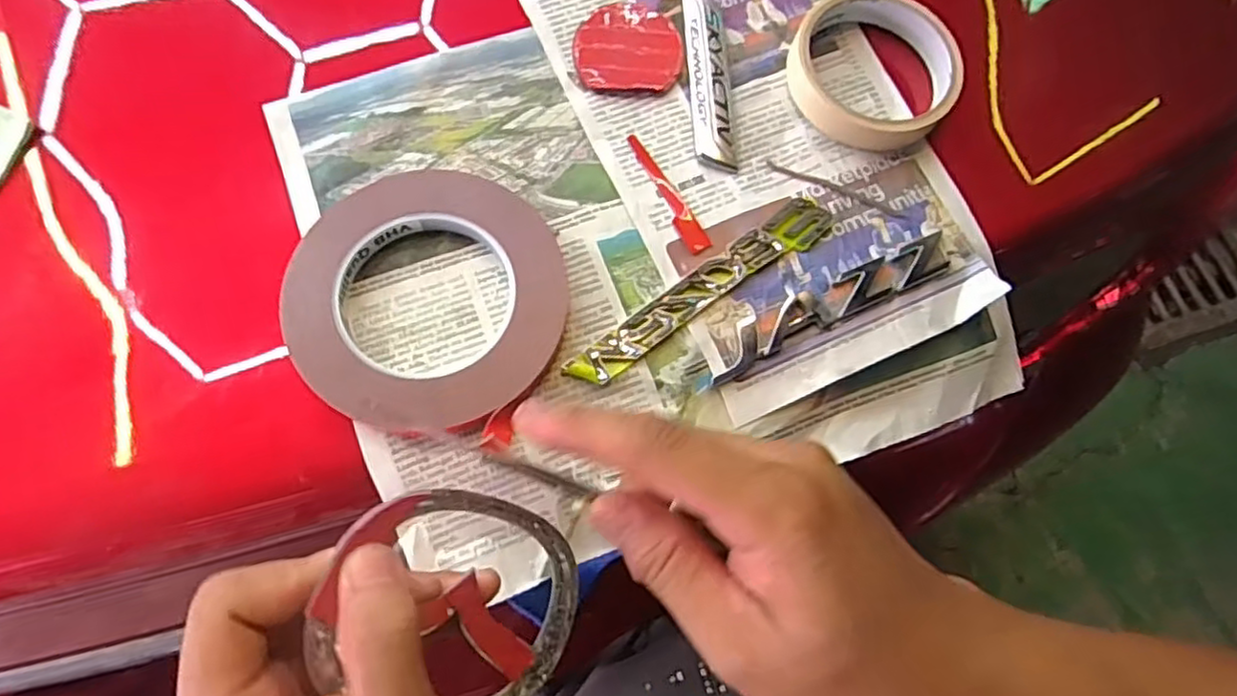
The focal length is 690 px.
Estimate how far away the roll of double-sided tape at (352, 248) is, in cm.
31.7
